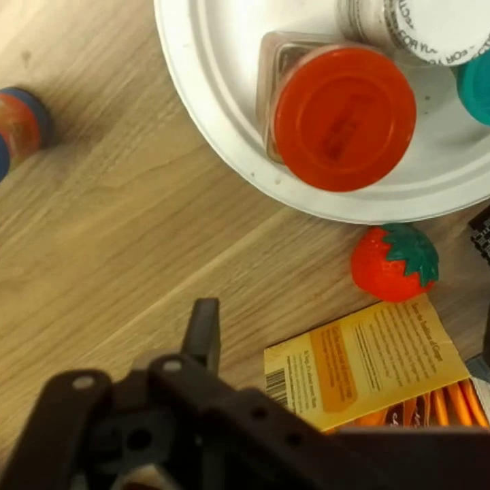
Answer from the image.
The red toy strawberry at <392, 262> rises 4.2 cm from the table.
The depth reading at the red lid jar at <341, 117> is 14.9 cm.
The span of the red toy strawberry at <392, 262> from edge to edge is 4.5 cm.
